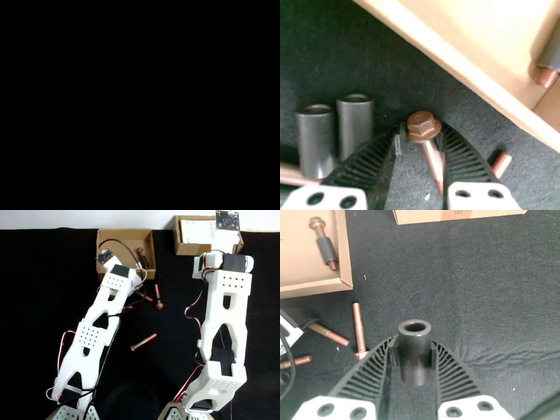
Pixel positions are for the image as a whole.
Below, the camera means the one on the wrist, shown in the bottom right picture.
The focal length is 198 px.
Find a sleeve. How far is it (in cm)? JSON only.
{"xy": [415, 356], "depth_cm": 11.7}
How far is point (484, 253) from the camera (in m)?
0.26
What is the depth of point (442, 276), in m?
0.26
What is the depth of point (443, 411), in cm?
7.4
